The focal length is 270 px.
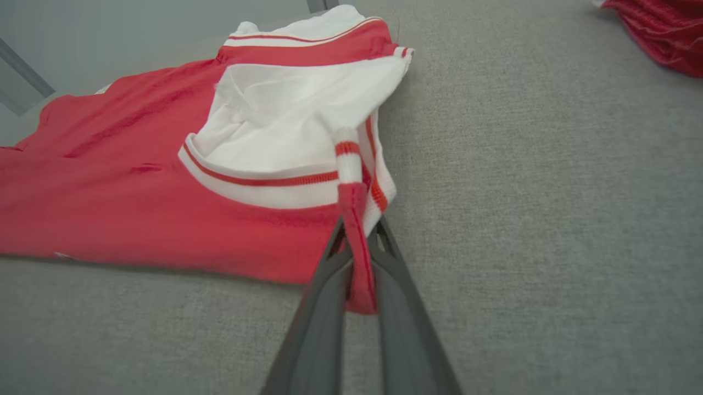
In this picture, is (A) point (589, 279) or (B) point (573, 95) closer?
(A) point (589, 279)

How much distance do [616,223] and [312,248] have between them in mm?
134

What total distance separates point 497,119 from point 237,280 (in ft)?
0.56

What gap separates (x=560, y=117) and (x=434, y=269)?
0.374ft

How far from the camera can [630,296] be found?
0.326 ft

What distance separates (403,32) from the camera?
0.24 m

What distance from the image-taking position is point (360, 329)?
0.11m

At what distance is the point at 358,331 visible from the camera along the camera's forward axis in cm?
11.3

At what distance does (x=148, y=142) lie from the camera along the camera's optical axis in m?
0.21

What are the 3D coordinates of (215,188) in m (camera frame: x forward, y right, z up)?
(0.156, -0.079, 0.003)

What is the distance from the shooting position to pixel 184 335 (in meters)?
0.13

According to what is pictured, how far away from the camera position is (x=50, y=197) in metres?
0.20

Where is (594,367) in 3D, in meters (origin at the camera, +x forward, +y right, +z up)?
(0.092, 0.086, -0.062)

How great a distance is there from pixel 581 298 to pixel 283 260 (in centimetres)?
12.6

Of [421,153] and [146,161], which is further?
[146,161]

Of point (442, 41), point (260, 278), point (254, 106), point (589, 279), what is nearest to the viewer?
point (589, 279)

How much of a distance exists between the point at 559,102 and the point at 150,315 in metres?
0.26

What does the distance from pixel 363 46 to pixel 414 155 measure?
0.11 m

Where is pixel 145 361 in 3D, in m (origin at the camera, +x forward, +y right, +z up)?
(0.130, -0.103, -0.084)

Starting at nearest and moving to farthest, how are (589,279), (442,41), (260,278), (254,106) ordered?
(589,279) → (260,278) → (254,106) → (442,41)

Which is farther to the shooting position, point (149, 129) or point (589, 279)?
point (149, 129)

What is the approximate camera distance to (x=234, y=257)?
0.14 meters

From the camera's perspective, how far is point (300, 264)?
126mm
